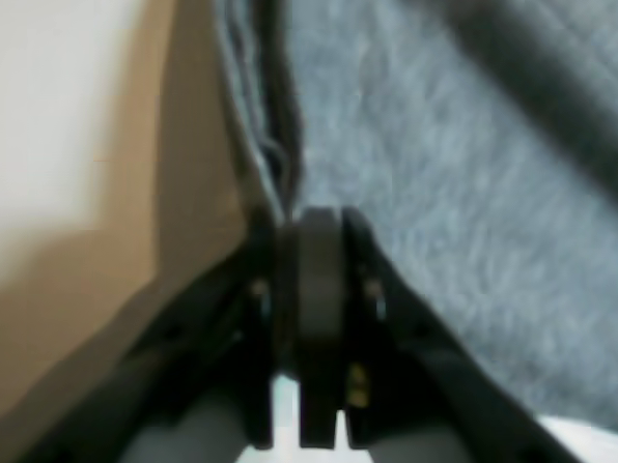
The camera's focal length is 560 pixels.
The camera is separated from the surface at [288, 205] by 0.134 metres.
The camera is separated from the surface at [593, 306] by 0.161 metres.
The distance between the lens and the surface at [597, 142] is 0.159 metres.
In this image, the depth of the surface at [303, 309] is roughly 0.098 metres.
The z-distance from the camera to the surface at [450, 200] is 0.149 metres.
